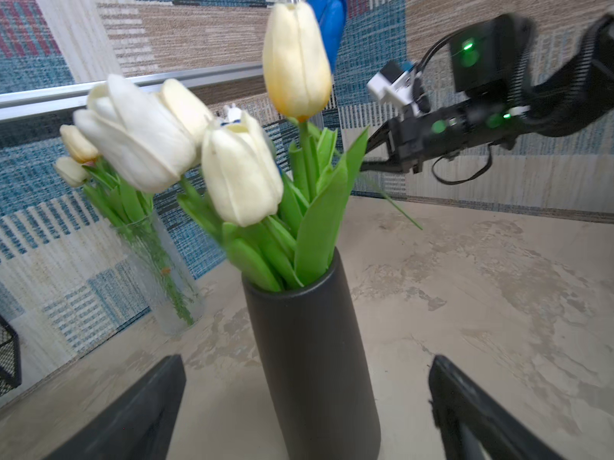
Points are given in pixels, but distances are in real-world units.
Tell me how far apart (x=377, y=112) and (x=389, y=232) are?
329 mm

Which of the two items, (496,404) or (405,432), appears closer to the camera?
(496,404)

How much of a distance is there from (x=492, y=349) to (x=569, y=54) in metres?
0.49

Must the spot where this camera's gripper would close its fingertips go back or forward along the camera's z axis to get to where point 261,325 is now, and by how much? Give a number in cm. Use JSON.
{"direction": "forward", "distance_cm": 7.4}

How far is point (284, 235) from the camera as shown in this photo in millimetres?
148

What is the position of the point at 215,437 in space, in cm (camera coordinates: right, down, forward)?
(-10.6, 22.4, 30.4)

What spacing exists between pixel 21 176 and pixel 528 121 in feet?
2.28

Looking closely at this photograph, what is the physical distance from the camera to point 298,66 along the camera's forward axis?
4.37 inches

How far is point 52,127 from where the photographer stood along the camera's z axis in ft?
1.34

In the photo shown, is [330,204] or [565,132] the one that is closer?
[330,204]

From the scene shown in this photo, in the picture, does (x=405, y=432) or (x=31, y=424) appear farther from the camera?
(x=31, y=424)

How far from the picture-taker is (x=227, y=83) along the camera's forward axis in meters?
0.61

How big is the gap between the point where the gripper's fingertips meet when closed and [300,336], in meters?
0.07

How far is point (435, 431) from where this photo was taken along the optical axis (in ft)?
0.87

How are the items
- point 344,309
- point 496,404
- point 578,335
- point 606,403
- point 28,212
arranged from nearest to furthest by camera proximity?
point 496,404
point 344,309
point 606,403
point 578,335
point 28,212

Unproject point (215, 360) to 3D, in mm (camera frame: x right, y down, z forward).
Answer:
(-139, 185, 396)

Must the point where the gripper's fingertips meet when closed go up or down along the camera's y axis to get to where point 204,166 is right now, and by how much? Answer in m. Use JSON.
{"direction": "up", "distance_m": 0.073}

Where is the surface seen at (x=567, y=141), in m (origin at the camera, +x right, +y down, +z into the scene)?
(0.499, -0.160, 0.495)

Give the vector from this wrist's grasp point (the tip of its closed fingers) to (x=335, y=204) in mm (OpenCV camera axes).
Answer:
(16, -61, 35)

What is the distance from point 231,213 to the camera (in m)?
0.11

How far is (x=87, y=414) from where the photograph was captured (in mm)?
361

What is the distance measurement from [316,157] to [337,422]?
0.607 feet

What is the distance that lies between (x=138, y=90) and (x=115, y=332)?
579mm

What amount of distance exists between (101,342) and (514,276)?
74.7cm

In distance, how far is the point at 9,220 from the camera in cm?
39.5

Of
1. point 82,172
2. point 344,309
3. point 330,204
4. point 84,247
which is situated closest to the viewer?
point 330,204

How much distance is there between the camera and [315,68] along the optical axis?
0.11 metres
